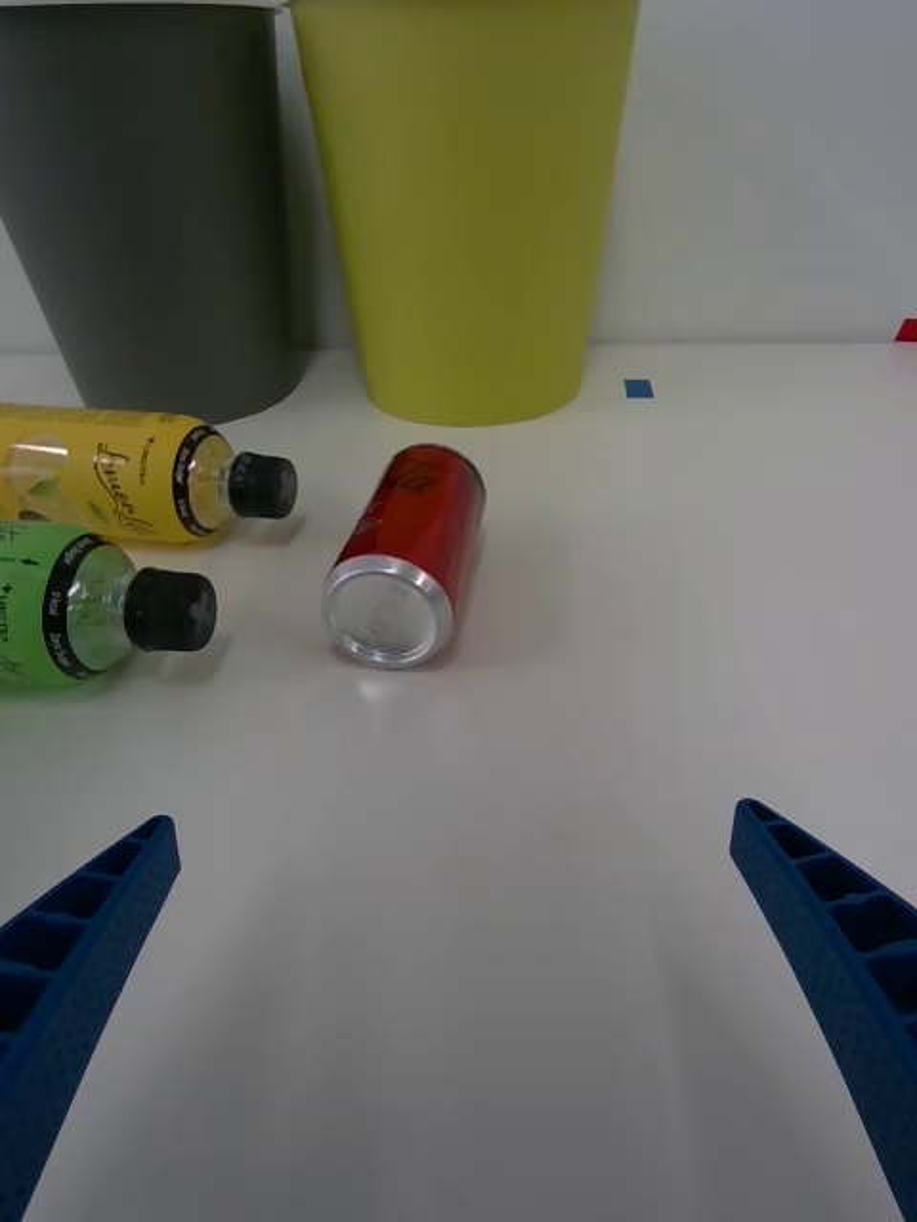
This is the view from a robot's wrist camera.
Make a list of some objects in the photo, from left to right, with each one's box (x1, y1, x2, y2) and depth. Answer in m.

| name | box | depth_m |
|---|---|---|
| green plastic bottle | [0, 521, 216, 685] | 0.267 |
| yellow plastic bottle | [0, 405, 298, 544] | 0.347 |
| dark gray bin | [0, 4, 298, 422] | 0.420 |
| yellow-green bin | [292, 0, 638, 426] | 0.390 |
| red soda can | [323, 445, 485, 668] | 0.278 |

